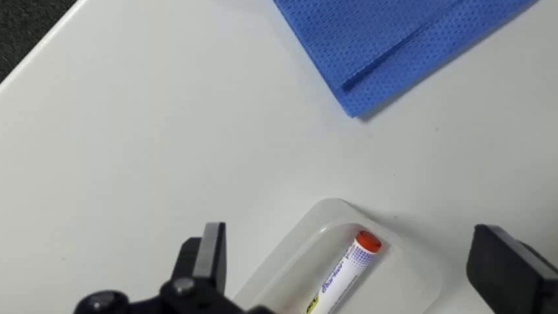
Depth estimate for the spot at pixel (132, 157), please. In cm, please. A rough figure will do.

32 centimetres

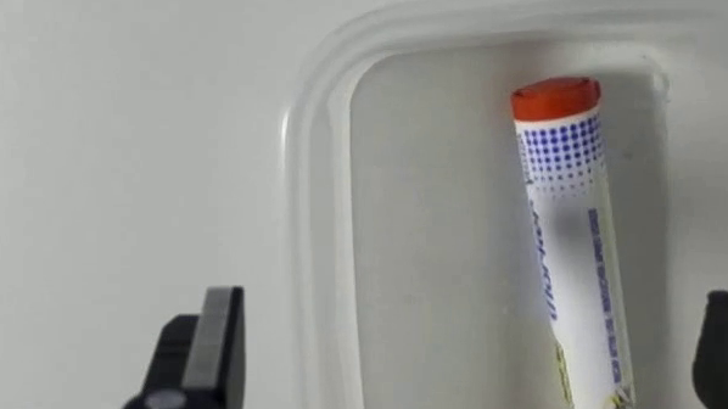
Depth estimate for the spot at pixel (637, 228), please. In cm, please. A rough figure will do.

24 centimetres

